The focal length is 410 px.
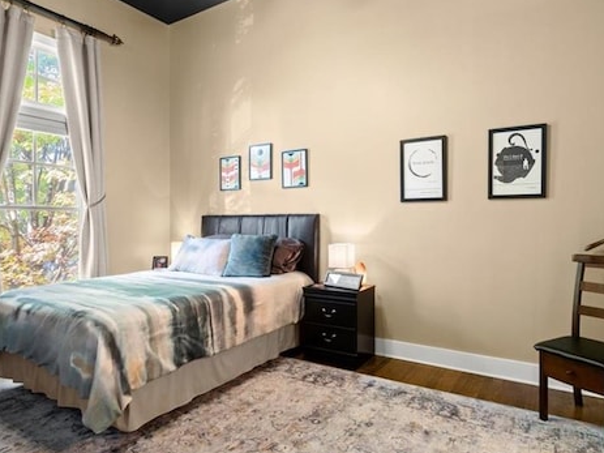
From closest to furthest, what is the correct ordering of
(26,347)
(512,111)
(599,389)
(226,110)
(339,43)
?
1. (599,389)
2. (26,347)
3. (512,111)
4. (339,43)
5. (226,110)

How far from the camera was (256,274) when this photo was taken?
3.53 metres

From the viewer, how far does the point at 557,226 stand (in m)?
2.84

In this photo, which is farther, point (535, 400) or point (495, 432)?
point (535, 400)

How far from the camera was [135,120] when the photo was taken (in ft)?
15.6

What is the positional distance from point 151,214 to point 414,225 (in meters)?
3.16

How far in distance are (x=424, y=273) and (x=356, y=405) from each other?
1.28 meters

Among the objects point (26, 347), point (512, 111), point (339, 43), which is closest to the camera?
point (26, 347)

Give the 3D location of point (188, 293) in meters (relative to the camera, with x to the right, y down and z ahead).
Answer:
(-0.77, 0.45, 2.75)

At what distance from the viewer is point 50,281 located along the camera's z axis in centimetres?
404

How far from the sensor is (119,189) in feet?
15.0

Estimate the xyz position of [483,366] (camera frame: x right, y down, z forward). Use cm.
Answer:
(139, 107, 311)

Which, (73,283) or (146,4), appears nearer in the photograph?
(73,283)

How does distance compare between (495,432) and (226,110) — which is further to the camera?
(226,110)

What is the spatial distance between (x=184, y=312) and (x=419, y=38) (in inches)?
111

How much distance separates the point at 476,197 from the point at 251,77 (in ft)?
8.66

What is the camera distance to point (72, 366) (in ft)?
7.01

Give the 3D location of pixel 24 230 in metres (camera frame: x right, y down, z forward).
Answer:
(-2.62, 0.04, 3.85)

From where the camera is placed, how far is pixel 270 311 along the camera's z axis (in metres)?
3.23

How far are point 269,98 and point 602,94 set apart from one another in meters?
2.83

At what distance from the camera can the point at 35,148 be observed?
3.96 m

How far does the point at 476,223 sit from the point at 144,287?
2.54m

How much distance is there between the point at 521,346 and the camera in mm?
2977
